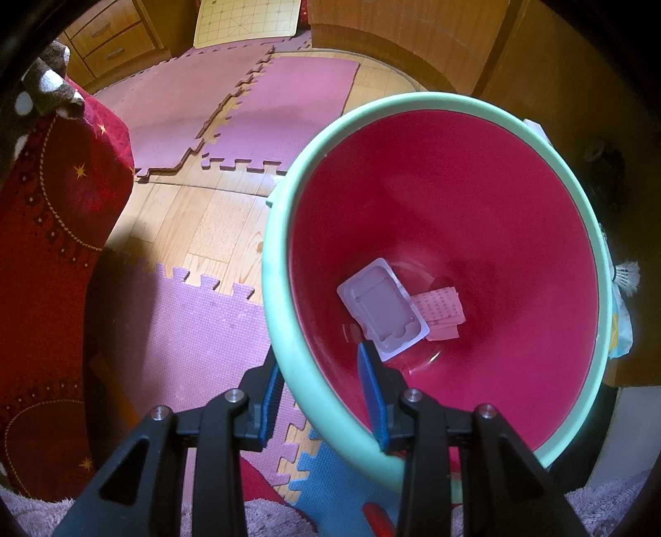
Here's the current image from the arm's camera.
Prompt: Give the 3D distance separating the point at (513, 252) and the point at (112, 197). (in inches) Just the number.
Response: 18.2

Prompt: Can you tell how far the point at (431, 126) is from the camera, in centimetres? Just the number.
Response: 14.9

